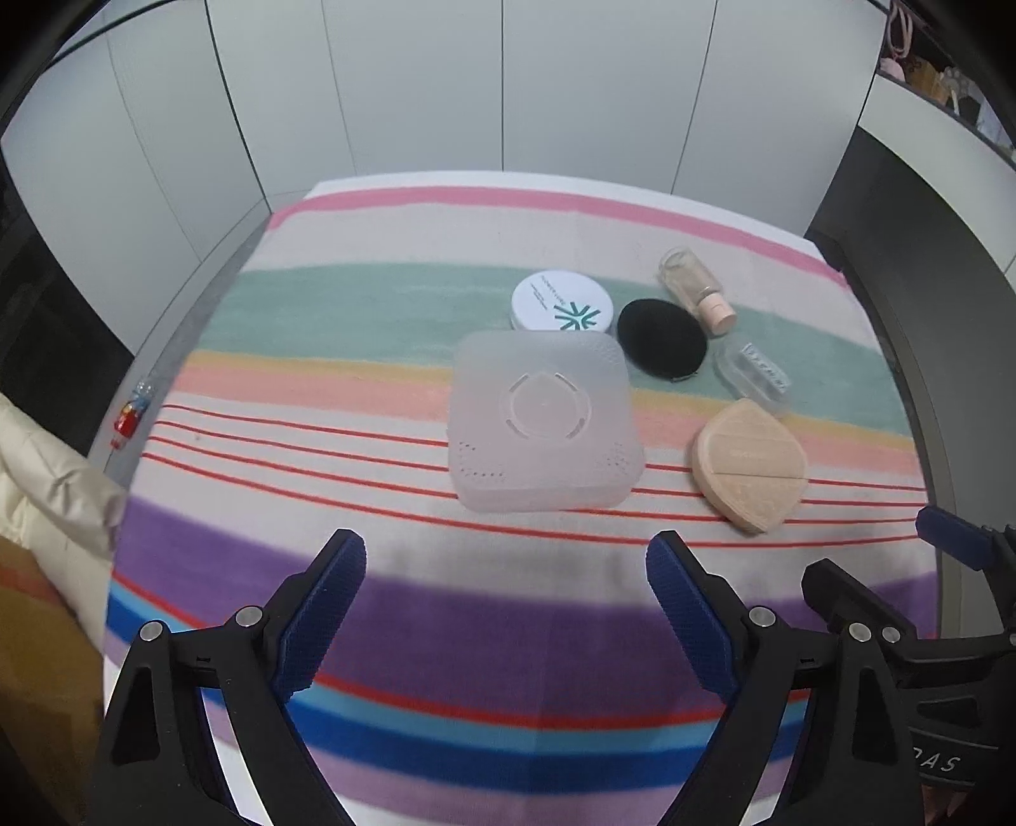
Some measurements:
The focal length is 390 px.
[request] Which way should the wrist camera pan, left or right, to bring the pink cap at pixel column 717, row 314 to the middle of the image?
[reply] right
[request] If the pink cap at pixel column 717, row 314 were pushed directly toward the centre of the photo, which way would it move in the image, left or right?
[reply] left
